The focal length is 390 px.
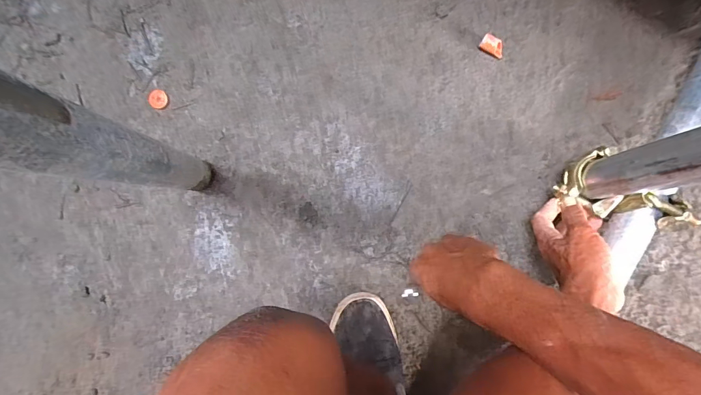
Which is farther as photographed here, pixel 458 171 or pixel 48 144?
pixel 458 171

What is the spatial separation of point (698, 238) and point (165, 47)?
0.803 meters

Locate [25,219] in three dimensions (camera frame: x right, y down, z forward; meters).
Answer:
(-0.509, 0.034, 0.616)

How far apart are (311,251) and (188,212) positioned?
7.55 inches

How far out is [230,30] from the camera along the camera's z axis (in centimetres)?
59.0

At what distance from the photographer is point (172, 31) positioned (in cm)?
60.0

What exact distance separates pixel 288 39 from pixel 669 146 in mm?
479

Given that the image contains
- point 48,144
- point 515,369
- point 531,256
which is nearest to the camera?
point 48,144

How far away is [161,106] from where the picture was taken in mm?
589

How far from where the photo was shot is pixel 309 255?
56.4 centimetres

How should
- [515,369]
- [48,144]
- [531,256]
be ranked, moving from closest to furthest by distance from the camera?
[48,144] < [515,369] < [531,256]

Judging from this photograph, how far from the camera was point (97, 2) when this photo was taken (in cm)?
61.3

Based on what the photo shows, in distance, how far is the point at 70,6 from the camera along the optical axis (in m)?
0.613

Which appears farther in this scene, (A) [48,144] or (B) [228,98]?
(B) [228,98]

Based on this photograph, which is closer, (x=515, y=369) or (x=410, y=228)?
(x=515, y=369)

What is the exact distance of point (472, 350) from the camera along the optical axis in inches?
21.39

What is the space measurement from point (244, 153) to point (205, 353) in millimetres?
431

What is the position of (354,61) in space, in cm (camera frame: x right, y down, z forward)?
(0.6, -19.7, 57.2)

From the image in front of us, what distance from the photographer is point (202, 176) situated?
0.504 metres

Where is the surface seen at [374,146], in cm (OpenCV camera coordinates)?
(3.5, -7.3, 56.6)

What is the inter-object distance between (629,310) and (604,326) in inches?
13.20

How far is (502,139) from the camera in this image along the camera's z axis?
0.553 meters

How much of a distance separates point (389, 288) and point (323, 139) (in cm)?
23.3
